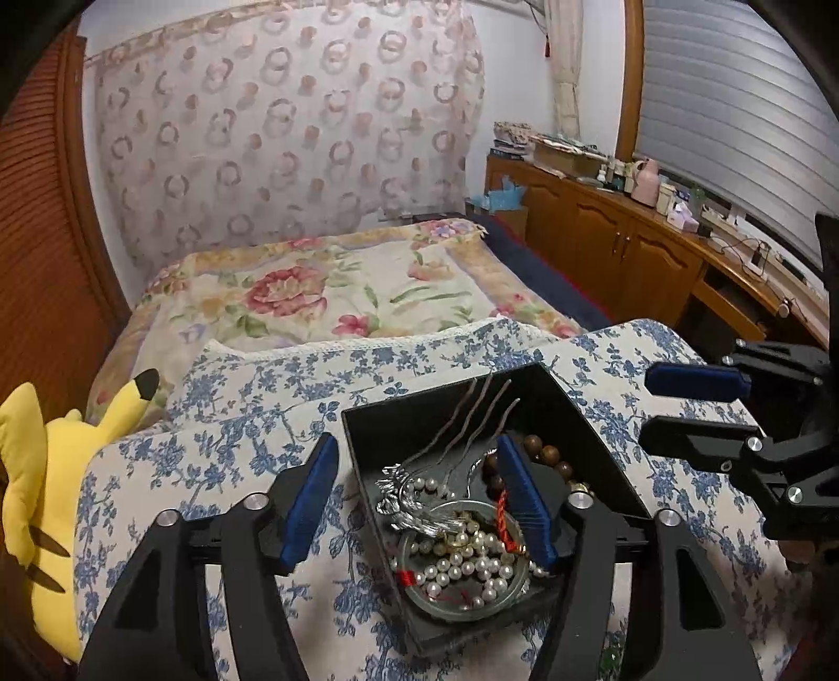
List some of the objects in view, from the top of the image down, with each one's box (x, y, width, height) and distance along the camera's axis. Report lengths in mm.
1. bed: [87, 218, 521, 208], 950 mm
2. wooden cabinet: [614, 220, 89, 106], 1026 mm
3. black box: [342, 364, 307, 292], 181 mm

